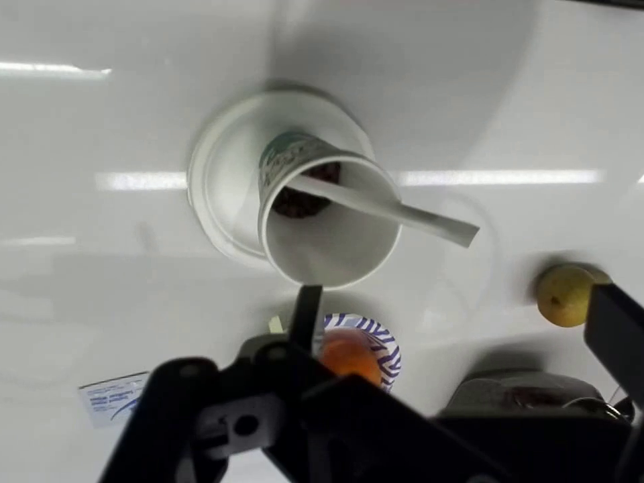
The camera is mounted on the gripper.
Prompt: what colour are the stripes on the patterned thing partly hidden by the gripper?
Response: the stripes are purple-blue and white.

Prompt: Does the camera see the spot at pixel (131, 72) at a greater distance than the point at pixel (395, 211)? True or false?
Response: True

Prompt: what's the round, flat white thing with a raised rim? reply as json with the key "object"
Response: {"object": "plate"}

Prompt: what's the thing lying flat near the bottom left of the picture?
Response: it's a small white and blue printed card or packet.

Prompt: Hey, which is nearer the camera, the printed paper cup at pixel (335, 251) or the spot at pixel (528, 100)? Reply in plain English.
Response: The printed paper cup at pixel (335, 251) is closest.

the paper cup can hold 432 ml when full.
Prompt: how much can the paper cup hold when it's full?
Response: 432 ml

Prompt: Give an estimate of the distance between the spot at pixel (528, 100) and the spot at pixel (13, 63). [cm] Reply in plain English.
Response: About 39.1 cm.

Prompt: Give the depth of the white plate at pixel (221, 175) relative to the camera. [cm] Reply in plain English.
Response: Estimated at 38.3 cm.

